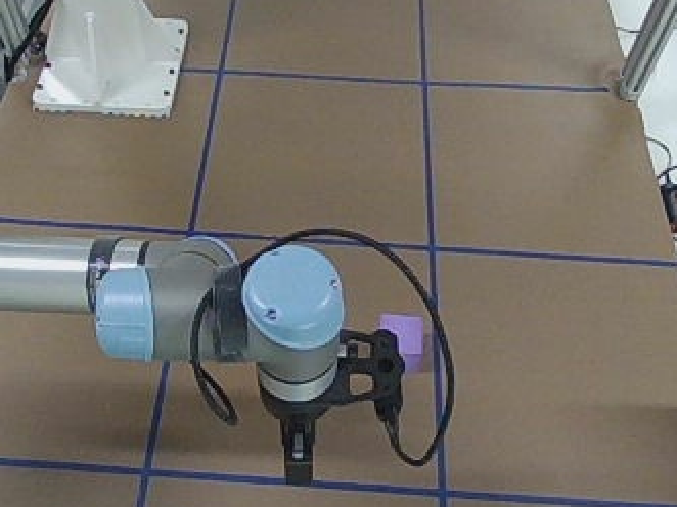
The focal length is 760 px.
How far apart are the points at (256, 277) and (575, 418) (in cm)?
69.0
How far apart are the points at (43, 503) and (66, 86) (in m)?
0.79
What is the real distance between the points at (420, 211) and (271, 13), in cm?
59.3
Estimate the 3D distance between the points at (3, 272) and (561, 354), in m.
0.80
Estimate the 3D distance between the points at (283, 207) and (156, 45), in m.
0.43
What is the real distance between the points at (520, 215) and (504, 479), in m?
0.46
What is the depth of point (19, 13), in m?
1.38
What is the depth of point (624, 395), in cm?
108.5
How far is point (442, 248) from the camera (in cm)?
123.4
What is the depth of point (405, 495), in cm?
100.1
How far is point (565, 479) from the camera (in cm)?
101.4
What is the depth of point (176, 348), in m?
0.59
